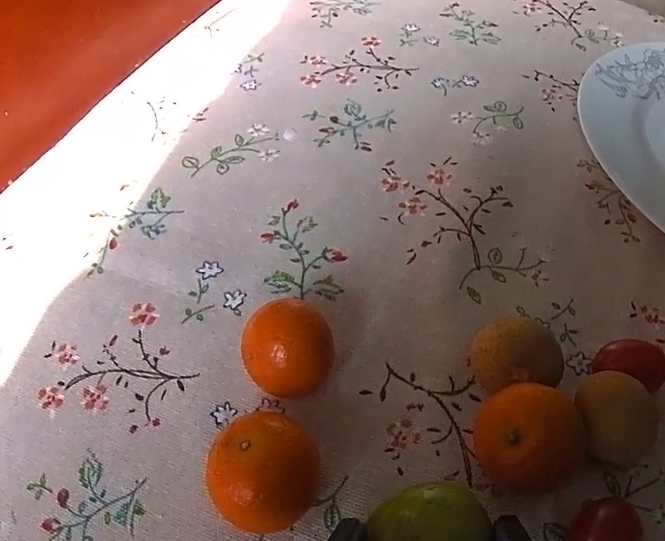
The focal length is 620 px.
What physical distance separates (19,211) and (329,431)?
18.8 cm

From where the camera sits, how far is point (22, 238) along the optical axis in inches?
10.17

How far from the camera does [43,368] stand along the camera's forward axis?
0.211 metres

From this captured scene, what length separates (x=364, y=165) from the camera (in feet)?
0.893

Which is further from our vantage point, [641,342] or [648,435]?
[641,342]

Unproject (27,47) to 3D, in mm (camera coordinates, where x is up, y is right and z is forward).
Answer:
(117, -155, 274)

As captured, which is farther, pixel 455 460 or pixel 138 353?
pixel 138 353

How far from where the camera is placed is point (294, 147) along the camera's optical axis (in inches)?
11.14

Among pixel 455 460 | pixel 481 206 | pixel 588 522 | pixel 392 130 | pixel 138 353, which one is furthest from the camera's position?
pixel 392 130

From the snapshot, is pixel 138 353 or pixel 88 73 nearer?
pixel 138 353

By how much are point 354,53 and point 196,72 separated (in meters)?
0.087

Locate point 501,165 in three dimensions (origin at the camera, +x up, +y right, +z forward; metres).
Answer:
(0.047, 0.072, 0.264)

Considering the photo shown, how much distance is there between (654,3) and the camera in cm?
35.9

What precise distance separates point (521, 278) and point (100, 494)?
0.544ft

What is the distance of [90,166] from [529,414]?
0.763ft

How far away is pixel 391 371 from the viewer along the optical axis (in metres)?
0.201

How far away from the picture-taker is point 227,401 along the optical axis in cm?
19.7

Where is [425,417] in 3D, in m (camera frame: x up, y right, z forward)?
(-0.045, 0.029, 0.188)

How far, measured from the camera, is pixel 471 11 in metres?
0.362

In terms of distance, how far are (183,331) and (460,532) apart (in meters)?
0.125

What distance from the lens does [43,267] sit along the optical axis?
0.245m

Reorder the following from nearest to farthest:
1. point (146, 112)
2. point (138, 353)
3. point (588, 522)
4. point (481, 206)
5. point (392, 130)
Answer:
point (588, 522)
point (138, 353)
point (481, 206)
point (392, 130)
point (146, 112)

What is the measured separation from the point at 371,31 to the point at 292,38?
45 millimetres
